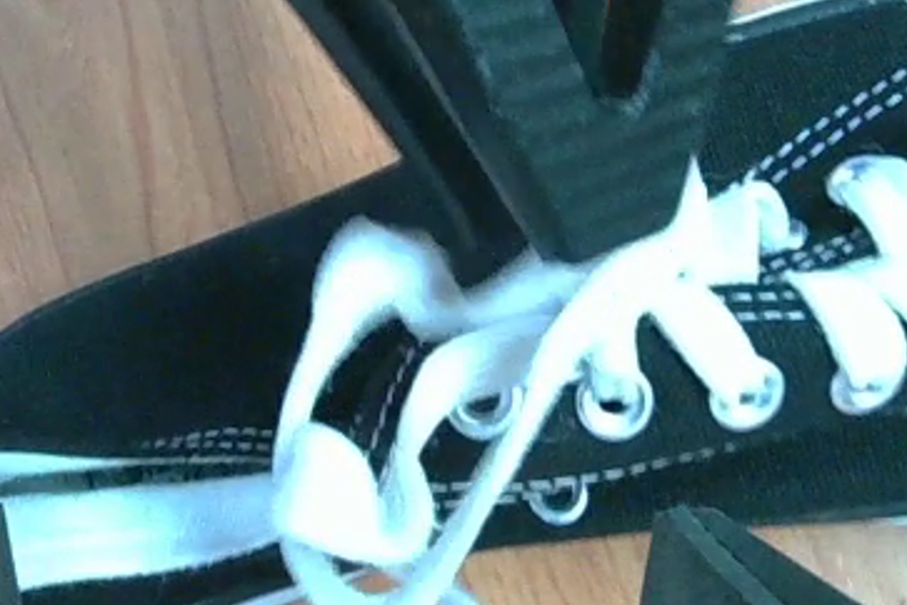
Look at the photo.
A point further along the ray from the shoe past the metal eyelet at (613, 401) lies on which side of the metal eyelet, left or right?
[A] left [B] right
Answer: A
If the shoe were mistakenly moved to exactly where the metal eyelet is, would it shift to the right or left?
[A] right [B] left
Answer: B
